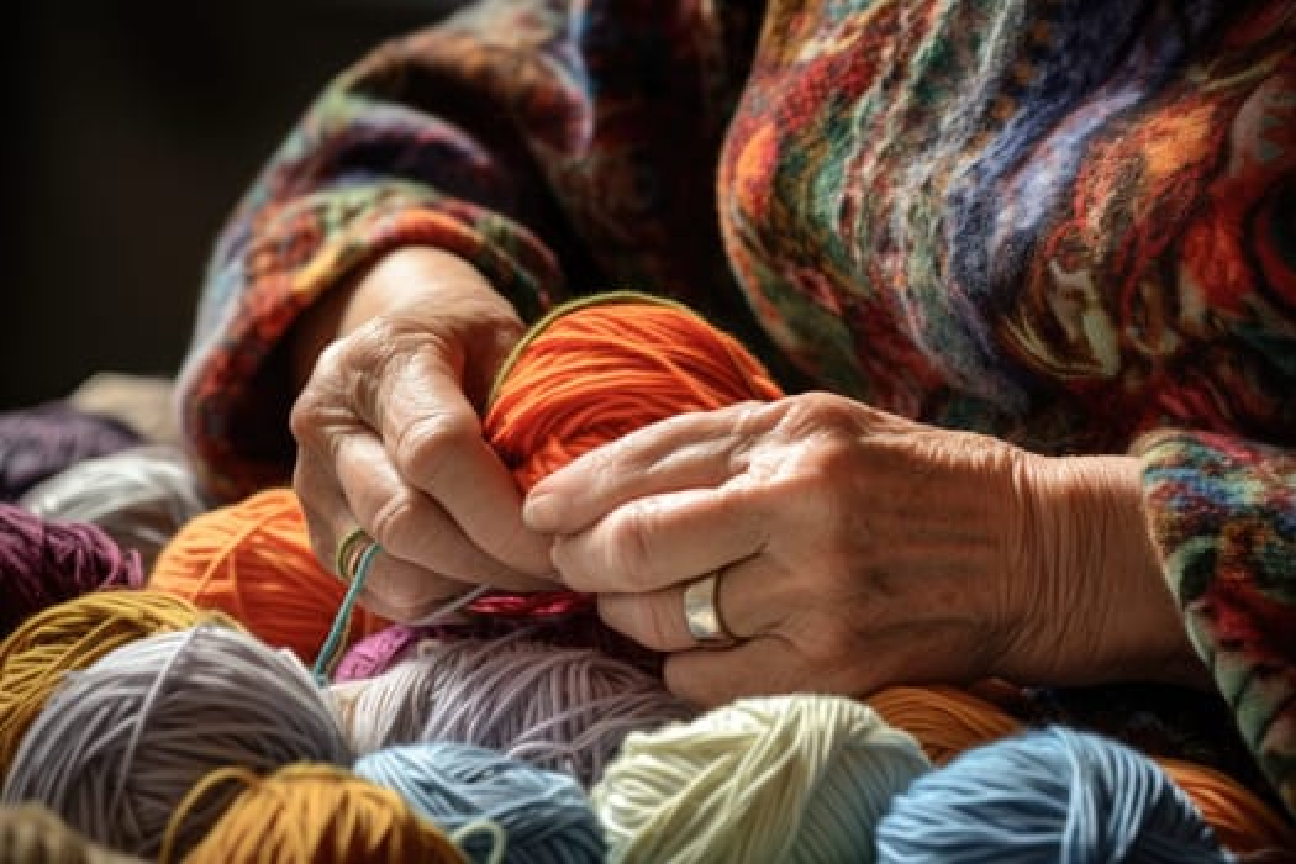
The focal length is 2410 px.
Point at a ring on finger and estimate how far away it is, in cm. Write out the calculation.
Position in the image: (707, 610)
Edges: (702, 578), (712, 645)
Apparent size = sqrt((712 - 702)**2 + (645 - 578)**2) = 68 px
Real size ~ 1.8 cm
Distance = focal length * real size / apparent size = 2410 * 1.8 / 68 = 63.8 cm
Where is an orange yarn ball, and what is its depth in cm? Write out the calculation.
Position in the image: (613, 378)
Edges: (487, 415), (741, 344)
Apparent size = sqrt((741 - 487)**2 + (415 - 344)**2) = 264 px
Real size ~ 7.7 cm
Distance = focal length * real size / apparent size = 2410 * 7.7 / 264 = 70.3 cm
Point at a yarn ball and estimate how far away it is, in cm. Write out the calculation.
Position in the image: (509, 702)
Edges: (334, 694), (694, 712)
Apparent size = sqrt((694 - 334)**2 + (712 - 694)**2) = 360 px
Real size ~ 9.8 cm
Distance = focal length * real size / apparent size = 2410 * 9.8 / 360 = 65.6 cm
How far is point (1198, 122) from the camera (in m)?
0.664
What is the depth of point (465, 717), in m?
0.652
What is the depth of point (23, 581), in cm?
72.2
